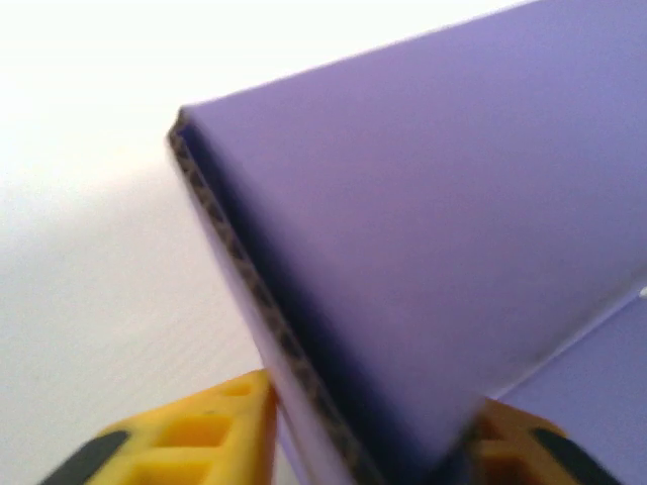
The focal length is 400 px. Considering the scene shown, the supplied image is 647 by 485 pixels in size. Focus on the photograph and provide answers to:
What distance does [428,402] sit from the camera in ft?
0.244

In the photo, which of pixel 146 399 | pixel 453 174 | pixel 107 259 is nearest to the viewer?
pixel 146 399

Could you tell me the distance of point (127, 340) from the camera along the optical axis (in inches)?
5.00

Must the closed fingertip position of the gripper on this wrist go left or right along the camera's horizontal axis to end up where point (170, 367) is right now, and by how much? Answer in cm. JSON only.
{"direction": "left", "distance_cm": 4.9}

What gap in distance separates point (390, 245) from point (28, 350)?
12.4 cm

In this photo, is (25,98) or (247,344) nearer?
(247,344)

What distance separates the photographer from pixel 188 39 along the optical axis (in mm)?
203

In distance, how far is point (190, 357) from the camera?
0.415 feet

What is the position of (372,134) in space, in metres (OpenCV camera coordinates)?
(0.023, -0.047, 0.175)

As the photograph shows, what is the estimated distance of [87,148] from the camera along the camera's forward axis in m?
0.163

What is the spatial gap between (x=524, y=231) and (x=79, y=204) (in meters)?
0.173

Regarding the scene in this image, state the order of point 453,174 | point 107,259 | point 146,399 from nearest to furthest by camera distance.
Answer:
point 146,399 < point 107,259 < point 453,174

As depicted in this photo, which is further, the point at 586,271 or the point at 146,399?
the point at 586,271

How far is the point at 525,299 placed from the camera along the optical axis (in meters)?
0.142

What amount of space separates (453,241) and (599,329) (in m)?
0.062

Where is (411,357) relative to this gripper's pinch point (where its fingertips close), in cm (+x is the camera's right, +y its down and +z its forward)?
(2.7, 0.2, 3.3)

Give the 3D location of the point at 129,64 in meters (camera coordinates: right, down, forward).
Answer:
(-0.092, -0.086, 0.190)

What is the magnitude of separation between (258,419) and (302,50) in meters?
0.192

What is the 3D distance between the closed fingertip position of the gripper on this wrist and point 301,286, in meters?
0.049

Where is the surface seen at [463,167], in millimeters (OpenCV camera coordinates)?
(61, -32, 169)

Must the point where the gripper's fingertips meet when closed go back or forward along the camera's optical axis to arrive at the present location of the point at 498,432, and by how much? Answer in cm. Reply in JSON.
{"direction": "back", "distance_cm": 3.0}

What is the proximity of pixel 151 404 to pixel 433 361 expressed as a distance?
0.289 feet

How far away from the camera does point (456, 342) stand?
0.131 metres

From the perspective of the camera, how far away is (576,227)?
15.9cm

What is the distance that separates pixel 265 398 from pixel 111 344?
0.076 meters

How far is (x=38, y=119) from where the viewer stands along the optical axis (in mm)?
168

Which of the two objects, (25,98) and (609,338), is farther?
(25,98)
